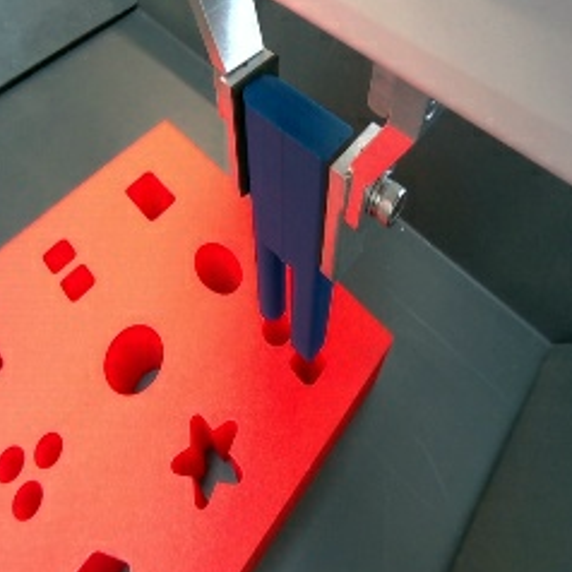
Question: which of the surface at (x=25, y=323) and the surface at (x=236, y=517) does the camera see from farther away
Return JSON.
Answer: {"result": "surface at (x=25, y=323)"}

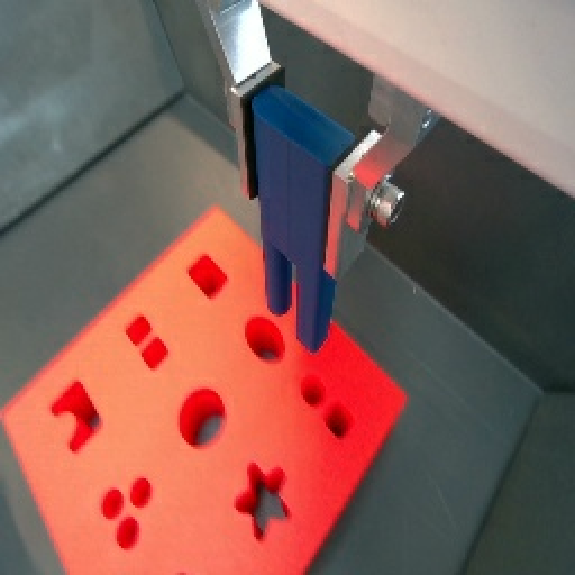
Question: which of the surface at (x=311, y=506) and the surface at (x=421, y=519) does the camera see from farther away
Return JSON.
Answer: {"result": "surface at (x=421, y=519)"}

